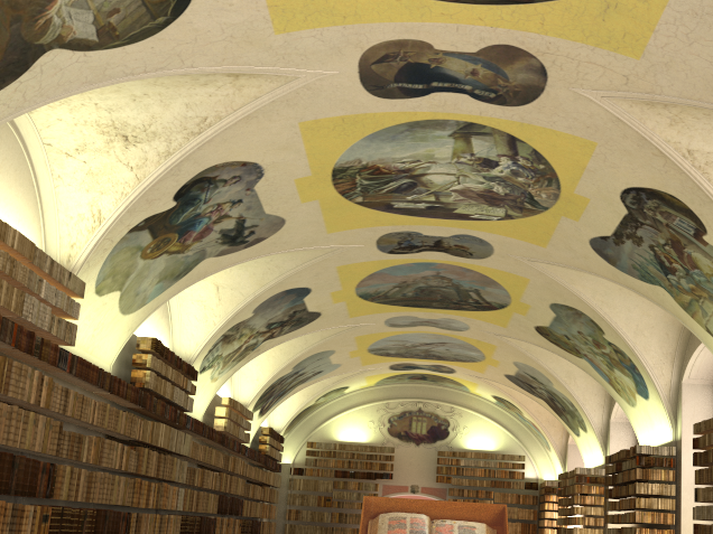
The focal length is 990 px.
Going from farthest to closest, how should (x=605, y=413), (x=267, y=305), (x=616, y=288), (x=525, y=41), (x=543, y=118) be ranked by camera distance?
1. (x=605, y=413)
2. (x=267, y=305)
3. (x=616, y=288)
4. (x=543, y=118)
5. (x=525, y=41)

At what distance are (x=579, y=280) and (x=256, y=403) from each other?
522 inches

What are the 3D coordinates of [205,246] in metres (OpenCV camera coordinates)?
(-2.59, -0.34, 17.45)

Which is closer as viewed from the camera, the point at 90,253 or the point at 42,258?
the point at 42,258

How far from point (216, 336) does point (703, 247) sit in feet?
37.1

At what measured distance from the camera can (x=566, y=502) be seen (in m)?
30.0

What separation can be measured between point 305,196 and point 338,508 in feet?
77.9

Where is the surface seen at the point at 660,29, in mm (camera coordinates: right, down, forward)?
(3305, -2585, 10683)

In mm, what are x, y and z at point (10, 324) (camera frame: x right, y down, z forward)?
(-3988, 670, 11861)

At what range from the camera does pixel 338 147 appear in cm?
1524

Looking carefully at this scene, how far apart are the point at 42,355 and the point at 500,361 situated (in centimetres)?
2002

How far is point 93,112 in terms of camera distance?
43.4 ft

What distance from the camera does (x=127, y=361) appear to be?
1884 cm

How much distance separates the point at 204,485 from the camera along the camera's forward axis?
76.4 ft

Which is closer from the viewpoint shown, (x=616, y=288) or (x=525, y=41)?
(x=525, y=41)

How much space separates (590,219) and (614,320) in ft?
16.5

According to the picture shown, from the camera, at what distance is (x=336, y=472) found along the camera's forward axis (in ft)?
124

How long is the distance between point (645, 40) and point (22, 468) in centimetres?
892

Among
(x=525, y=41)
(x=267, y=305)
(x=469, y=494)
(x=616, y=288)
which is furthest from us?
(x=469, y=494)

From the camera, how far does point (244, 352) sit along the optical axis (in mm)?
25054

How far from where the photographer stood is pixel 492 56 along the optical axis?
12310 mm

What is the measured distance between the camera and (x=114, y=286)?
52.5 feet

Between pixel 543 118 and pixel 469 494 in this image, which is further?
pixel 469 494
